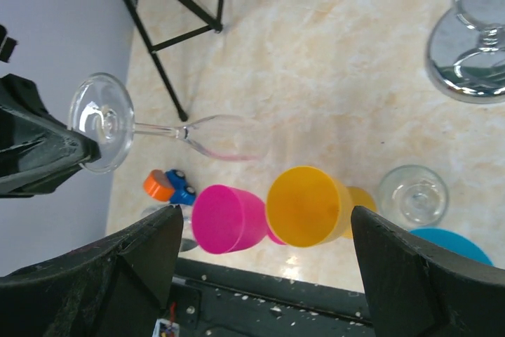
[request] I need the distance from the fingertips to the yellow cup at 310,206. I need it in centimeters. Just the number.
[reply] 19
